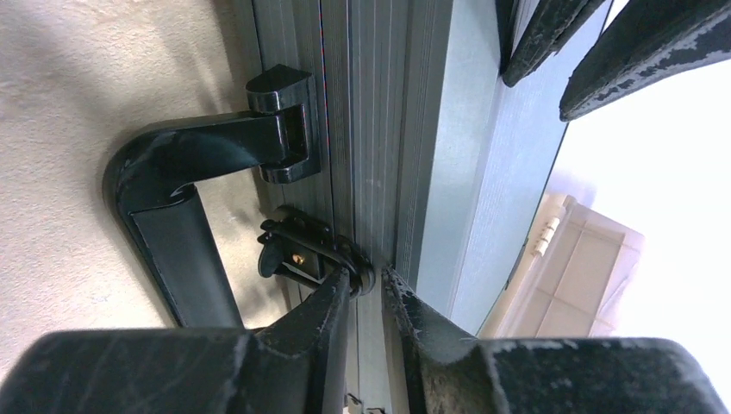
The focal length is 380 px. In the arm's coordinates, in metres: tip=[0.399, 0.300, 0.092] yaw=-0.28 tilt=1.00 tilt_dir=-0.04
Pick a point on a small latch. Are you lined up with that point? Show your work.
Small latch: at (305, 252)
Going straight down, the gripper lands at: (307, 249)
Offset right in the image ≈ -0.001 m
Offset up in the image ≈ 0.000 m
Image right, in the arm's axes = (cos(yaw), sin(yaw)) = (cos(-0.28), sin(-0.28)) = (0.961, -0.276)
Image up, in the arm's axes = (-sin(yaw), cos(yaw)) = (0.276, 0.961)
Move = offset right × image right + offset up × image up = -0.001 × (0.961, -0.276) + 0.000 × (0.276, 0.961) = (-0.001, 0.000) m
New position = tip + move = (0.399, 0.300) + (-0.001, 0.000) = (0.398, 0.300) m
Distance to move = √((-0.001)² + 0.000²) = 0.001 m
Lined up (within 0.02 m)? 0.001 < 0.02, so yes
